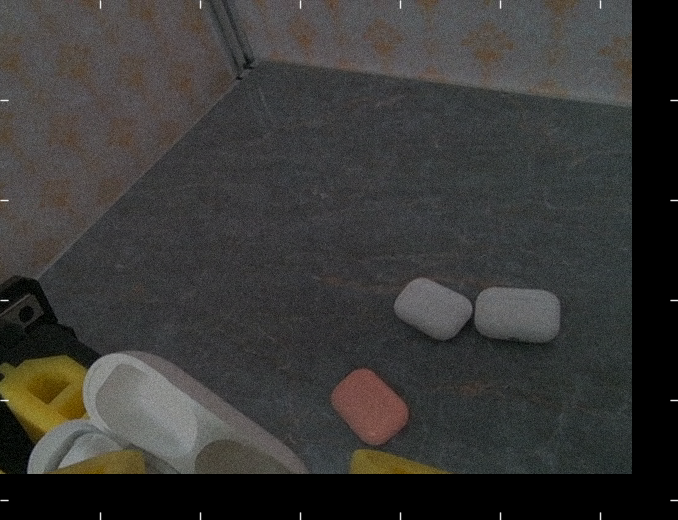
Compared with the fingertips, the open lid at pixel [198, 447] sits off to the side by 11 millimeters left.
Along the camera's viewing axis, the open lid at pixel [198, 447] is 104 millimeters out.
